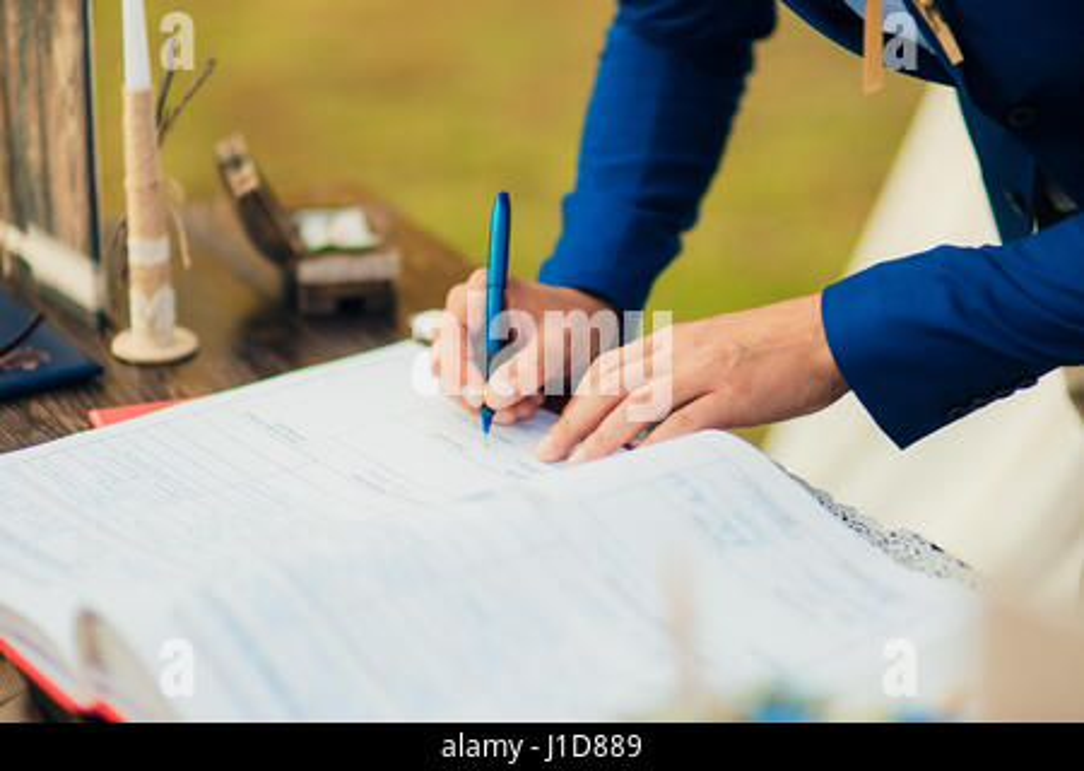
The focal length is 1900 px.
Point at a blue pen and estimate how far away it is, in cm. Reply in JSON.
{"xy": [497, 287], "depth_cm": 101.5}
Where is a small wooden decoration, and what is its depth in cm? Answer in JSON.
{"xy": [311, 242], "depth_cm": 120.6}
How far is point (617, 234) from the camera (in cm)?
117.2
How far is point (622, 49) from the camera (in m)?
1.211
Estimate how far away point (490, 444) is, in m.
0.971
